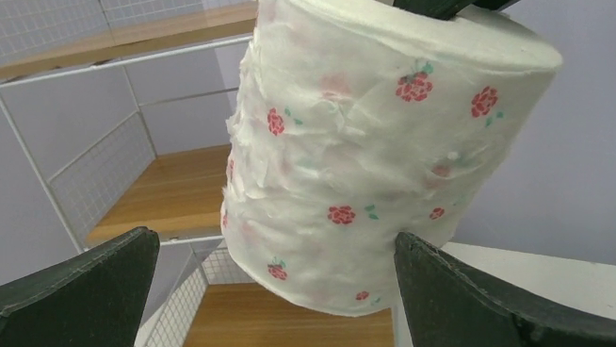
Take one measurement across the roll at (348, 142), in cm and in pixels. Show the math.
Actual size ≈ 9.2 cm
Edge pixels: (236, 104), (480, 188)
Size in the image = √((480 − 236)² + (188 − 104)²) = 258 px
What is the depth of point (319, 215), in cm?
14.0
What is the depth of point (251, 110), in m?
0.14
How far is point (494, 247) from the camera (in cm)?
67.7
